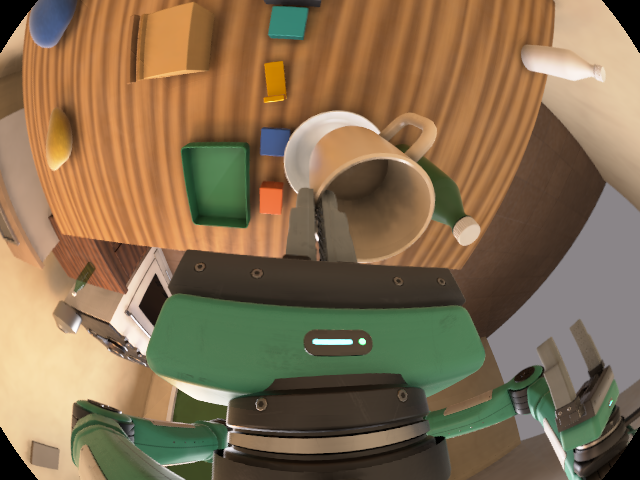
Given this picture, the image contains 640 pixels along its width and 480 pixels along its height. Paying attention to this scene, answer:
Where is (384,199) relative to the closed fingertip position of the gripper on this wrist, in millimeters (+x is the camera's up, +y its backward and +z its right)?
(15, -68, 73)

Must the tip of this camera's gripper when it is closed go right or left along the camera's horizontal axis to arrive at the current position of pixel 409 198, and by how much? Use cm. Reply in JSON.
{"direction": "right", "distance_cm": 8.5}

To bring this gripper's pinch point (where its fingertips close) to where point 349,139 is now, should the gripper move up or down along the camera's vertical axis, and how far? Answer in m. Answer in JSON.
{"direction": "up", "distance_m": 0.050}

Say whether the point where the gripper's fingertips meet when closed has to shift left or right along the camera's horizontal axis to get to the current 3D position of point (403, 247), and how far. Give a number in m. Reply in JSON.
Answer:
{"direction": "right", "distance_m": 0.075}

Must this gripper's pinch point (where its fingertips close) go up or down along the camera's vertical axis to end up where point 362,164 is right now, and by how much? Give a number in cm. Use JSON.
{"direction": "up", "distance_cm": 5.3}

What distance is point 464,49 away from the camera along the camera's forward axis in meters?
0.262

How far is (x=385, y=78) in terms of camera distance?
0.323 m

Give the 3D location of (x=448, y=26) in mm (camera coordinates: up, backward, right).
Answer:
(413, -235, 249)

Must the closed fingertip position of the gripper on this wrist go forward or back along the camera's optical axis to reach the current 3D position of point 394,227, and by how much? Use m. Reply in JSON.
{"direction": "forward", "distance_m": 0.038}

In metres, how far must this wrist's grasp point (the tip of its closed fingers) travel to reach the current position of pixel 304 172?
0.286

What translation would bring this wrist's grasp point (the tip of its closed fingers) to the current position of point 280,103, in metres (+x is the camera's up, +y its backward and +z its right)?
(0.220, -0.189, -0.069)

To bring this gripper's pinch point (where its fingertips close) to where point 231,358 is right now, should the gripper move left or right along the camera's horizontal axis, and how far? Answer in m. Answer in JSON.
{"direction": "left", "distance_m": 0.019}

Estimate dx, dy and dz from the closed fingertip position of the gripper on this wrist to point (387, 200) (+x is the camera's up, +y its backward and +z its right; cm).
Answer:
(1.3, -6.3, 7.5)

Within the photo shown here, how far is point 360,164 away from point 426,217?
0.101m

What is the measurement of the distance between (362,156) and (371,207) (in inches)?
4.53

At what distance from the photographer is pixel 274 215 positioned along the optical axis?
1.667 feet

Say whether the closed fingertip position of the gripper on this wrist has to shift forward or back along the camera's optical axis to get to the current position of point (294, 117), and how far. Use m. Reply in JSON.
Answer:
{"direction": "forward", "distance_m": 0.208}

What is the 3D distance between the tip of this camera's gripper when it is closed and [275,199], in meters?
0.299

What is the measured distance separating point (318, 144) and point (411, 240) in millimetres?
125

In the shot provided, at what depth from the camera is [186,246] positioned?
1.815 feet
